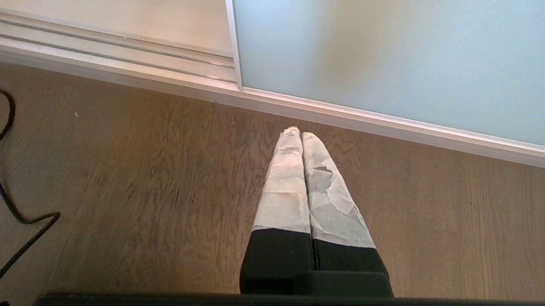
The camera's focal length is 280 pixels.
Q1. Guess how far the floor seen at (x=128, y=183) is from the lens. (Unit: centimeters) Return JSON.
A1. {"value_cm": 64.0}

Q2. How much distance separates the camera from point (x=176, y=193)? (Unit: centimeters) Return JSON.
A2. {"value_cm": 63.9}

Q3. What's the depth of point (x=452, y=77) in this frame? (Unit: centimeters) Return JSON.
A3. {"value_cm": 47.5}

